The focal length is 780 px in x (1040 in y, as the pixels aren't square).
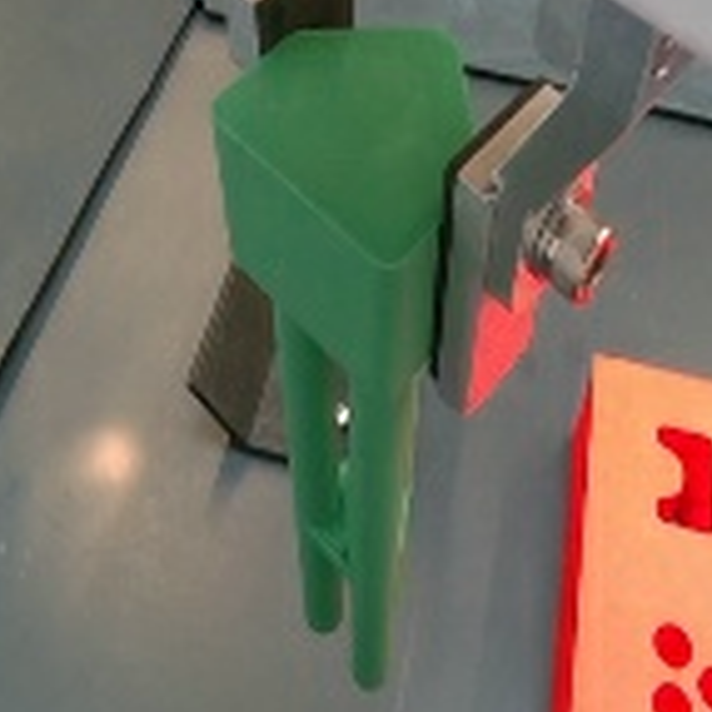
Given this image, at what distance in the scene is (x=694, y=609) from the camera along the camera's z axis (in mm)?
315

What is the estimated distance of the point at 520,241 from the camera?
118 mm

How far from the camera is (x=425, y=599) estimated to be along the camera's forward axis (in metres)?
0.373

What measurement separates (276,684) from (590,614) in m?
0.142

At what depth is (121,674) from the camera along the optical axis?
1.158 ft

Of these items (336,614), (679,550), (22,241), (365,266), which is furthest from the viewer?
(22,241)

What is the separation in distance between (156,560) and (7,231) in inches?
7.30

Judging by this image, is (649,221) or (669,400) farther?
(649,221)

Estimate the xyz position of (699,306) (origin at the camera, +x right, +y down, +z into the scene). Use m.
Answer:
(0.208, -0.022, 0.472)

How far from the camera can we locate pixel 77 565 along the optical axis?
0.382m

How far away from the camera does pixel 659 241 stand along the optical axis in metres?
0.499

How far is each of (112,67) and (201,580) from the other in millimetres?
306

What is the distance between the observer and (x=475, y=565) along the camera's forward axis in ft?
1.255

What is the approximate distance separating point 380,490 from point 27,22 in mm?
430

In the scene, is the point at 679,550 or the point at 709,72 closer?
the point at 679,550

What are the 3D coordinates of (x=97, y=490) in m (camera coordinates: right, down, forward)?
(-0.136, 0.053, 0.404)

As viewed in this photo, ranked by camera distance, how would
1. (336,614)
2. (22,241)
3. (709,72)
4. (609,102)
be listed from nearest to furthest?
1. (609,102)
2. (336,614)
3. (22,241)
4. (709,72)

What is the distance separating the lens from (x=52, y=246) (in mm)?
479

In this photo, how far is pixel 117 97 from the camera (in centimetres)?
54.8

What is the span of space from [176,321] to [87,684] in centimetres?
17.4

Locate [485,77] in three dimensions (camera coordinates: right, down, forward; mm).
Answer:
(96, -155, 588)

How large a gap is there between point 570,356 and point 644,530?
0.428 ft

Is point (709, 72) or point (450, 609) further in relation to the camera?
point (709, 72)
